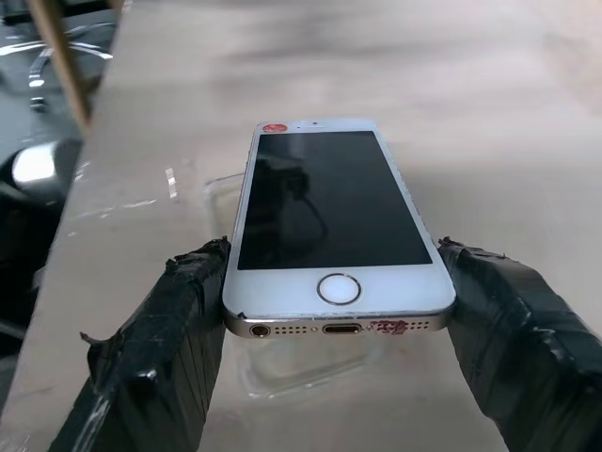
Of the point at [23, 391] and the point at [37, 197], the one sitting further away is the point at [37, 197].
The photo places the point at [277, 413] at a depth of thirteen centimetres.
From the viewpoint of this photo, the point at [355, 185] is thirteen centimetres away.
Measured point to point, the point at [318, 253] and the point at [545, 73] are twenty-eight centimetres apart.
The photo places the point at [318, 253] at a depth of ten centimetres.
